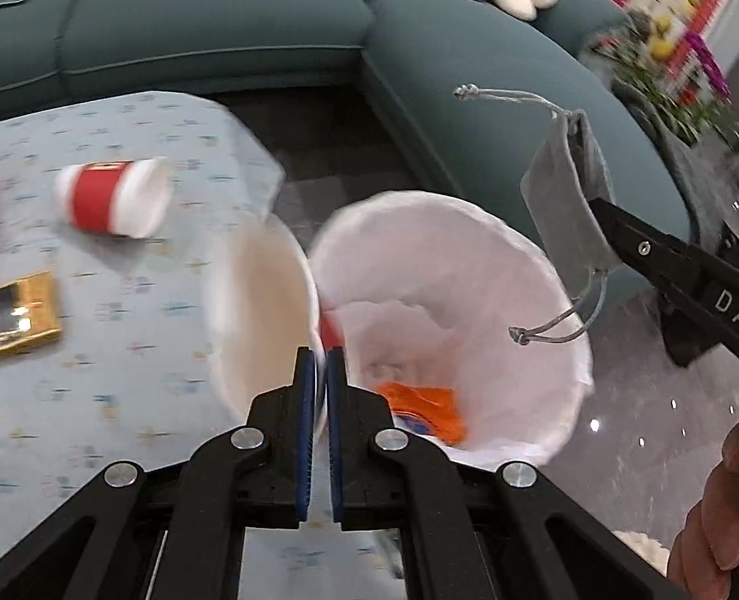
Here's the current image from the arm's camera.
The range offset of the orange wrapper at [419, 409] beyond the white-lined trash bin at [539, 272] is 3.1 inches.
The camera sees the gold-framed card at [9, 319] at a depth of 8.2 inches.
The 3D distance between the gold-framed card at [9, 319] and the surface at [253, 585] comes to 9.5 inches.
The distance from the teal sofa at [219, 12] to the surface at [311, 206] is 19.3 inches.
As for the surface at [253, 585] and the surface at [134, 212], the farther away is the surface at [134, 212].
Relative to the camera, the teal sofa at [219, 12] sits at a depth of 24.9 inches.
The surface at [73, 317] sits 9.3 inches from the camera.
